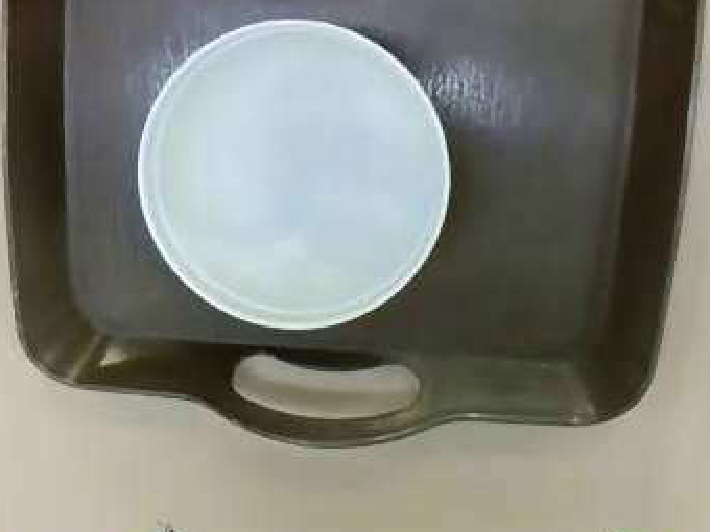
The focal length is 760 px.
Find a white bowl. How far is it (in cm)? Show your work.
Location: (293, 159)
Opposite edges: (138, 175), (450, 175)
Size in pixels = 450 - 138 = 312 px
Physical size ~ 11.5 cm
Depth = focal length * physical size / size in pixels = 760 * 11.5 / 312 = 28.0 cm
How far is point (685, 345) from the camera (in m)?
0.338
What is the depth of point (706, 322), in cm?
33.3
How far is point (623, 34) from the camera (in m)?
0.291
